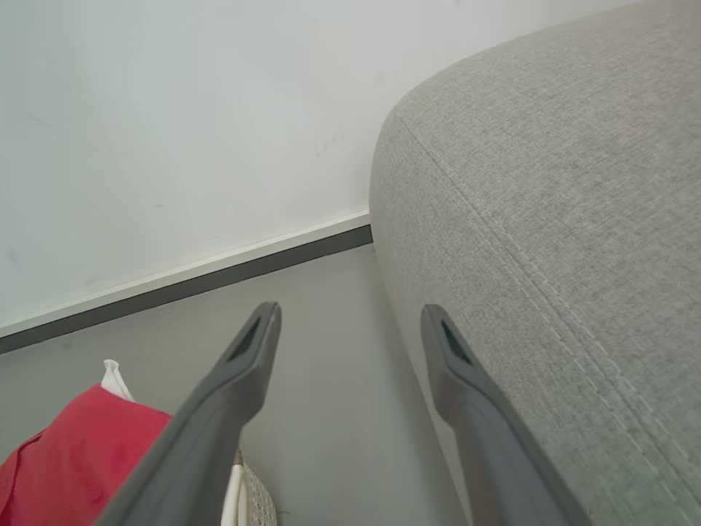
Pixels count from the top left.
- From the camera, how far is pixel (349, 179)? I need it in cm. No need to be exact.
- About 62cm.
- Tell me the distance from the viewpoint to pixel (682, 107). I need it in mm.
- About 146mm.
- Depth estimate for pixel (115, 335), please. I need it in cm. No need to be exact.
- About 69cm.
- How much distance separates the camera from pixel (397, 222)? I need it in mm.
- About 254mm.
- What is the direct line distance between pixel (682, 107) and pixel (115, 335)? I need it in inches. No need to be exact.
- About 33in.
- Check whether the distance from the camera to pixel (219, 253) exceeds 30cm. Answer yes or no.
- Yes.
